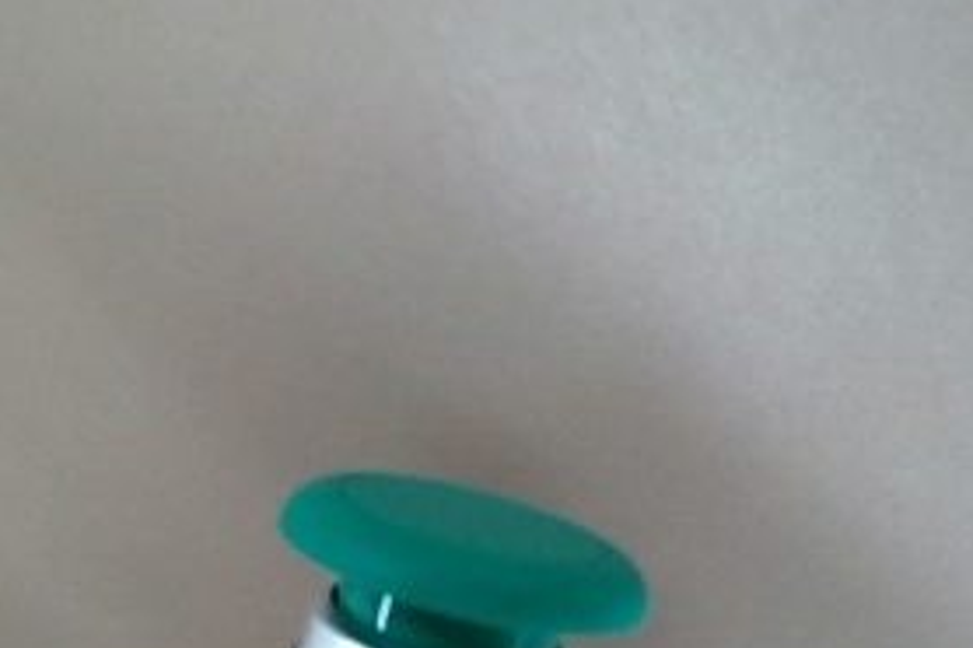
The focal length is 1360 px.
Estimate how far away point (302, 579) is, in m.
0.357
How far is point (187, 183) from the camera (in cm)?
34.8
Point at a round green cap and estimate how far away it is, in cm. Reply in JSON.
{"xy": [467, 551], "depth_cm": 13.5}
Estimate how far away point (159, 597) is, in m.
0.363
